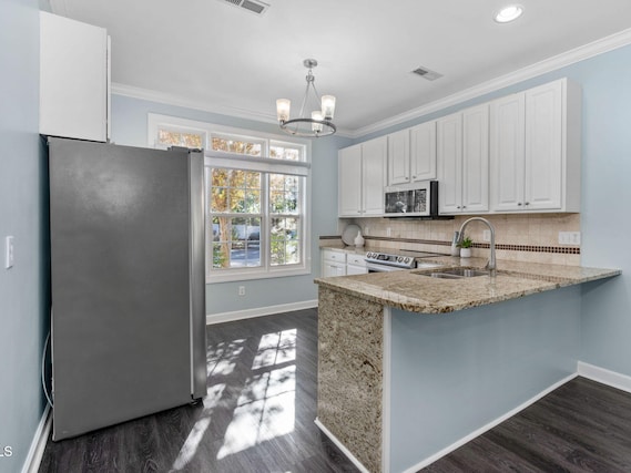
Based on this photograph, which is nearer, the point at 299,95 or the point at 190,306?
the point at 190,306

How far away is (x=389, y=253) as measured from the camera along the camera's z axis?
13.7ft

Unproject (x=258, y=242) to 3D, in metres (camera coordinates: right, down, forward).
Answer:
(-0.76, 0.08, 4.67)

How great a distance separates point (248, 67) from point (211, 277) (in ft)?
7.98

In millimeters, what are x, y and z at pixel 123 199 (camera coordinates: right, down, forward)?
(-1182, -226, 2162)

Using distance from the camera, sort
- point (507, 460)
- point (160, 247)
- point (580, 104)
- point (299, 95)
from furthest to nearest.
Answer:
point (299, 95)
point (580, 104)
point (160, 247)
point (507, 460)

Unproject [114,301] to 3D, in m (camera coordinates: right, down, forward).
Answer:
(-1.22, 0.40, 2.14)

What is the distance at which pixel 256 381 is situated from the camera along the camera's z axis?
2.73 meters

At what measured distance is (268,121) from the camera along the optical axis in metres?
4.61

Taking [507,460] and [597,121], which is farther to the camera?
[597,121]

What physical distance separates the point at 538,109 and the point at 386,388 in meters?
2.59

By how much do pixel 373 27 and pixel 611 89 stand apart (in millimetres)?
1917

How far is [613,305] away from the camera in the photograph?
2578 millimetres

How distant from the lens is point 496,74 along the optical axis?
323 cm

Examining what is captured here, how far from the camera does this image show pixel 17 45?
1548mm

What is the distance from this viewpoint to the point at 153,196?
2.25 meters

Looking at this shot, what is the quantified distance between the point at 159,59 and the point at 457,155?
9.70ft

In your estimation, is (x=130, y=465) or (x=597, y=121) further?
(x=597, y=121)

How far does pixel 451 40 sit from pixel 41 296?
11.0 ft

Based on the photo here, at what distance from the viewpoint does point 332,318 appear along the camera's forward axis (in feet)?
6.41

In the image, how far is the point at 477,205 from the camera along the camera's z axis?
3234 mm

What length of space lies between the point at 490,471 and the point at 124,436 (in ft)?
6.74

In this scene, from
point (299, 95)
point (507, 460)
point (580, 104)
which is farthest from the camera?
point (299, 95)
